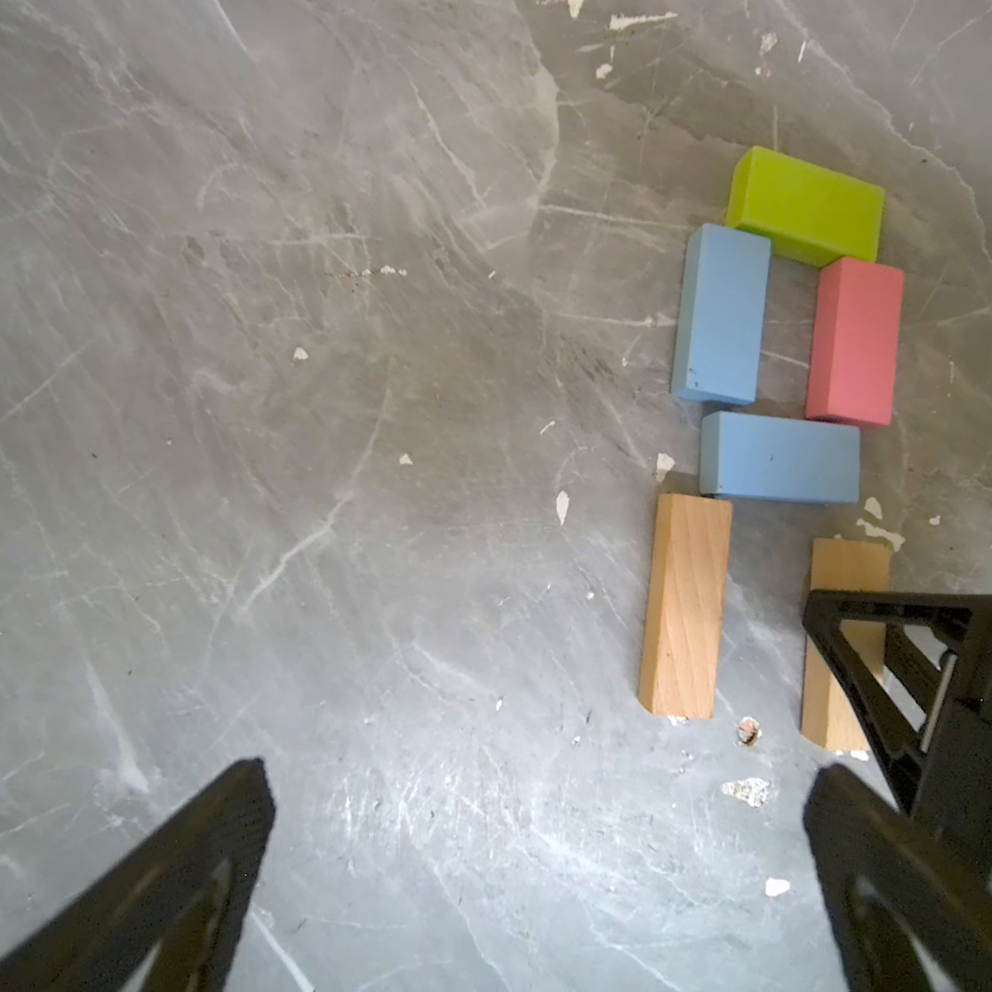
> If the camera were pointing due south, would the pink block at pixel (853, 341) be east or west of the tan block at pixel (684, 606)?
west
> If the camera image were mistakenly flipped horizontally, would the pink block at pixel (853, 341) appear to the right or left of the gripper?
left
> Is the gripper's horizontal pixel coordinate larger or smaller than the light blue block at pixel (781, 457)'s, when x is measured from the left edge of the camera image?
smaller
